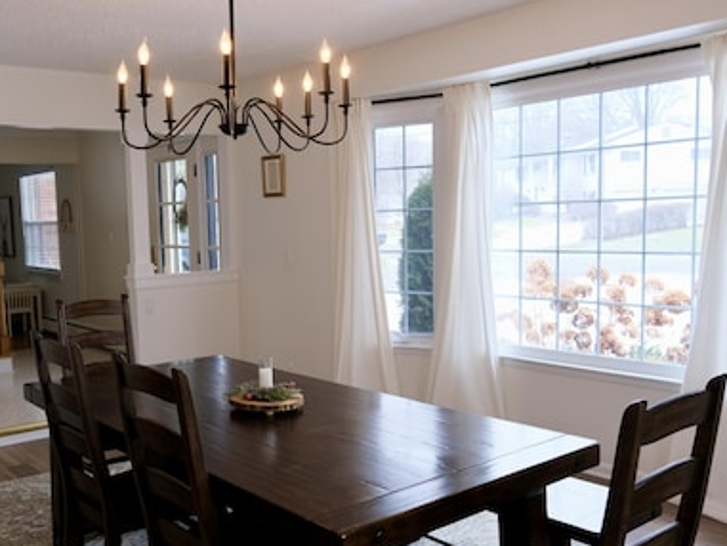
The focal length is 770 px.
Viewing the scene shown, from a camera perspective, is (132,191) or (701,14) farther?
(132,191)

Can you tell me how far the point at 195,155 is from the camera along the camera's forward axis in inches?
246

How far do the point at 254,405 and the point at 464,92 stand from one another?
2563 millimetres

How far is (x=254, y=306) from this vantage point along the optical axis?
5.84 m

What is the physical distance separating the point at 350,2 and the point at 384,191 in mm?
1505

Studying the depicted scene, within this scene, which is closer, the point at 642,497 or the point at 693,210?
the point at 642,497

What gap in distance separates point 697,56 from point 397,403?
87.5 inches

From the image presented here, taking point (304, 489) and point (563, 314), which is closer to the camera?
point (304, 489)

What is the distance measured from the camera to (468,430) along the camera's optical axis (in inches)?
96.3

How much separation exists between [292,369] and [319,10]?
102 inches

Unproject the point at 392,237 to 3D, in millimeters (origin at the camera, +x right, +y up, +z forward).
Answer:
(173, 224, 5039)

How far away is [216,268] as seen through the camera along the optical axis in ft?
20.2

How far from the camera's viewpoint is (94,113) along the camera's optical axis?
5050mm

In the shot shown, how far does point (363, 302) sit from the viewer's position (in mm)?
4940

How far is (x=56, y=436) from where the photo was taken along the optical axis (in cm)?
275

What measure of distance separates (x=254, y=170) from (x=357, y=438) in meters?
3.64

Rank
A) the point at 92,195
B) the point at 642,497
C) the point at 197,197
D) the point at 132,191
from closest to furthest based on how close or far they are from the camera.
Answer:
1. the point at 642,497
2. the point at 132,191
3. the point at 197,197
4. the point at 92,195

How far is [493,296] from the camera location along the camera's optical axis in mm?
4551

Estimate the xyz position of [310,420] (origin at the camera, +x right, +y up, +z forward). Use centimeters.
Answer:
(-18, -49, 256)

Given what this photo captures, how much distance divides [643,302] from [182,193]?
3940 millimetres

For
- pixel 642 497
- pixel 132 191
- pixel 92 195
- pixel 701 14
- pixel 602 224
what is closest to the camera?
pixel 642 497

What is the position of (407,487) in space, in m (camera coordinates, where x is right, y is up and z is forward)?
(0.11, -0.53, 1.93)

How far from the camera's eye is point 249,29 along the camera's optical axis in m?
4.14
